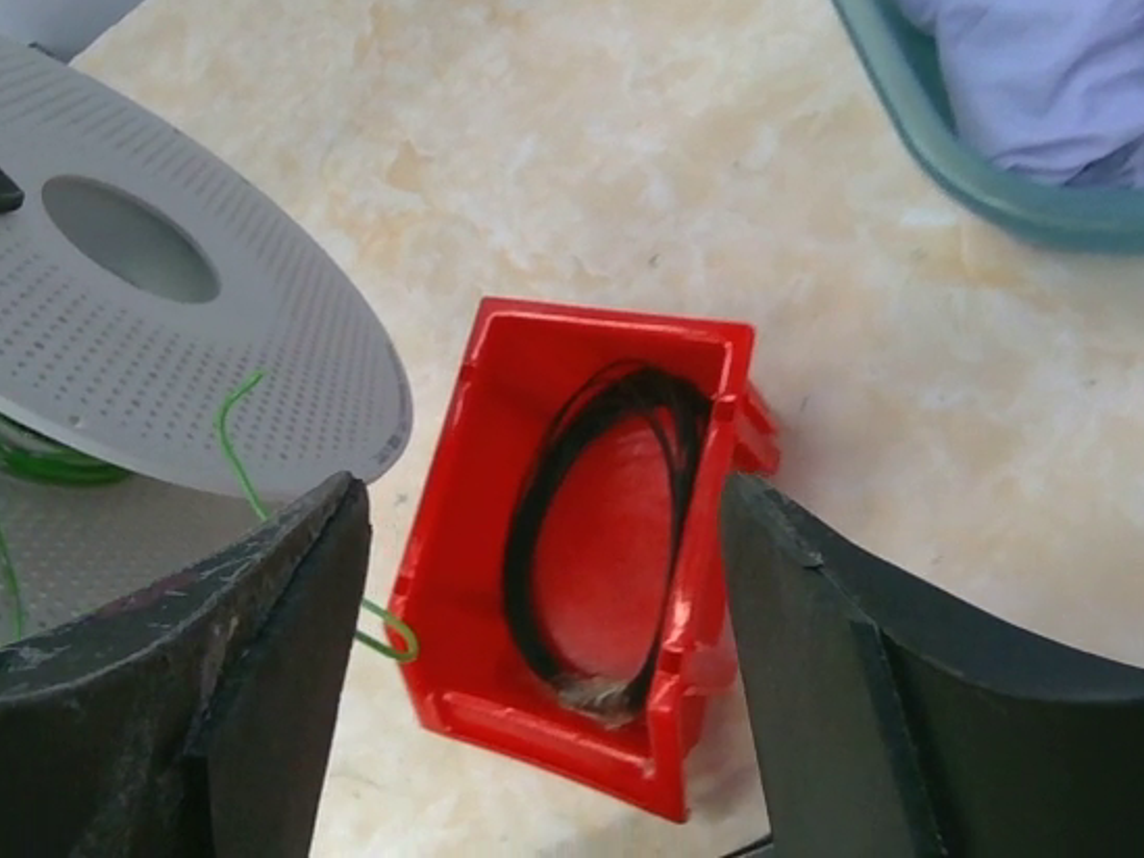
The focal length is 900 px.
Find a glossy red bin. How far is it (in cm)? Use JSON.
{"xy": [542, 346], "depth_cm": 38.5}
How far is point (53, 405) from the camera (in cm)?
18.5
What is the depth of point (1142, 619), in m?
0.317
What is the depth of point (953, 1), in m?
0.379
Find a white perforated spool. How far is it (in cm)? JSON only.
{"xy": [107, 363], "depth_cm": 20.8}
